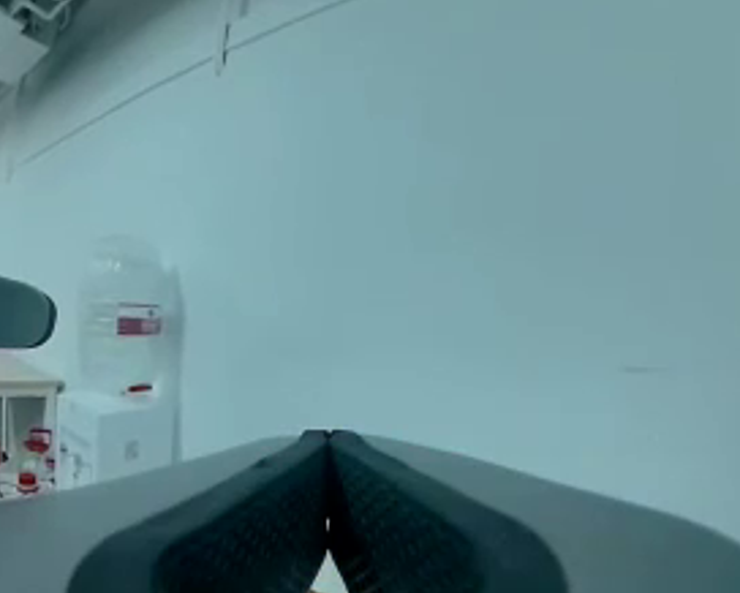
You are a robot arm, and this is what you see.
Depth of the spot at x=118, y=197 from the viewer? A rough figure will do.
158cm
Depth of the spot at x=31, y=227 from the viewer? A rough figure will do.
205cm
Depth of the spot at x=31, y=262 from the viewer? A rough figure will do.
199cm
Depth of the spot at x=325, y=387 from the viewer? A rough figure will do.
105cm
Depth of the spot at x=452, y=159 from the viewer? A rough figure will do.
94cm
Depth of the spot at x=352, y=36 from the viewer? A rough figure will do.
110cm
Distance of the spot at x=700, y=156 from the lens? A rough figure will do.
70cm
